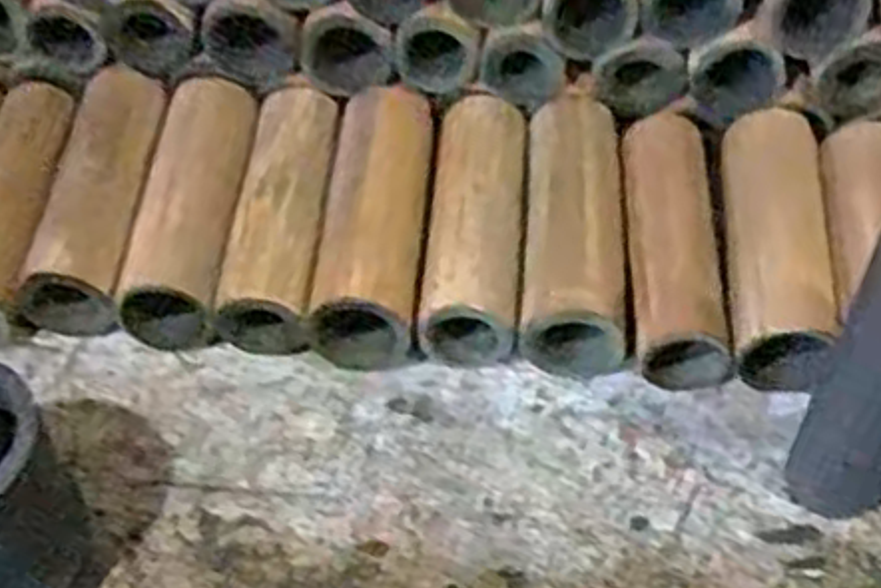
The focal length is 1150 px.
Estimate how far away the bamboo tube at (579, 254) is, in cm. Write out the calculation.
Edges: (572, 95), (572, 376)
Physical size ≈ 16.4 cm
Size in the image = 376 - 95 = 281 px
Distance = focal length · physical size / size in the image = 1150 · 16.4 / 281 = 67.1 cm
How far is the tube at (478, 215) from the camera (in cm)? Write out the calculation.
Edges: (486, 95), (466, 366)
Physical size ≈ 15.9 cm
Size in the image = √((486 - 466)² + (366 - 95)²) = 272 px
Distance = focal length · physical size / size in the image = 1150 · 15.9 / 272 = 67.2 cm
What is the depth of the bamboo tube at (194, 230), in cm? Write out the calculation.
Edges: (213, 78), (158, 348)
Physical size ≈ 16.2 cm
Size in the image = √((213 - 158)² + (348 - 78)²) = 276 px
Distance = focal length · physical size / size in the image = 1150 · 16.2 / 276 = 67.5 cm
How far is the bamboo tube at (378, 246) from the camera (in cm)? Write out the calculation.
Edges: (389, 87), (355, 368)
Physical size ≈ 16.4 cm
Size in the image = √((389 - 355)² + (368 - 87)²) = 283 px
Distance = focal length · physical size / size in the image = 1150 · 16.4 / 283 = 66.6 cm
